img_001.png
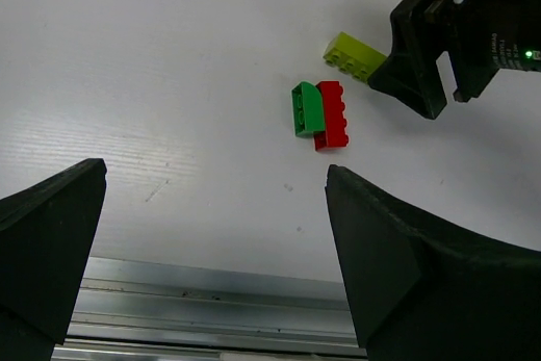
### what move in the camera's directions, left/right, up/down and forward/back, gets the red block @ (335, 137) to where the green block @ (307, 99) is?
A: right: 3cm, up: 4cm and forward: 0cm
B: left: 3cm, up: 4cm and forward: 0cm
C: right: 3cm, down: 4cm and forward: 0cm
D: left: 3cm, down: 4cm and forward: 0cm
B

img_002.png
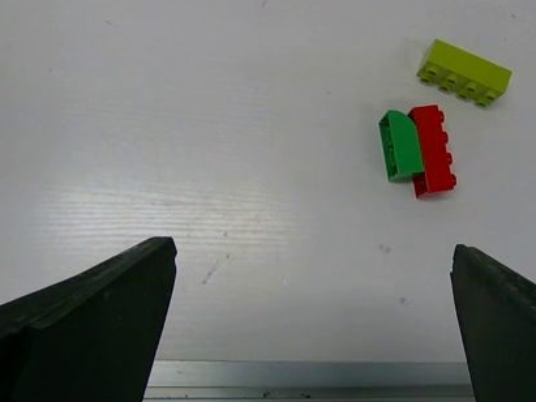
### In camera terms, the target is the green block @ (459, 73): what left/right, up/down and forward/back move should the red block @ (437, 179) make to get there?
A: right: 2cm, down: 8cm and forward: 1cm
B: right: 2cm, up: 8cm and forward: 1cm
B

